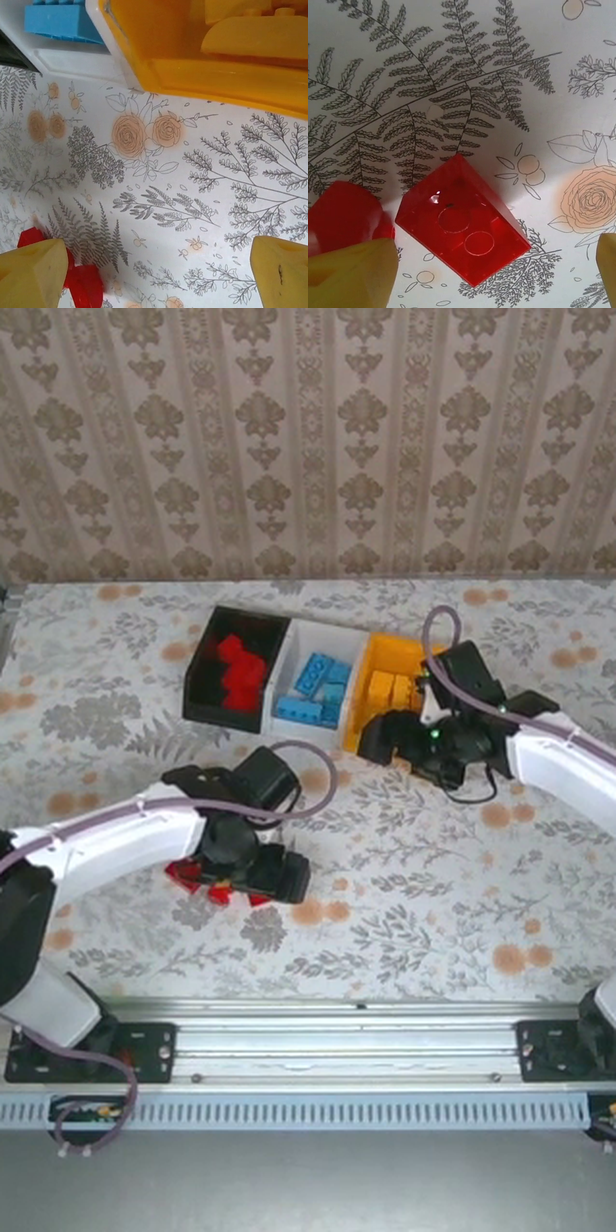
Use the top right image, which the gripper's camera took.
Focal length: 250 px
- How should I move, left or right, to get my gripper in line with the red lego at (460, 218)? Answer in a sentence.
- In this image, the red lego at (460, 218) sits on the gripper's left.
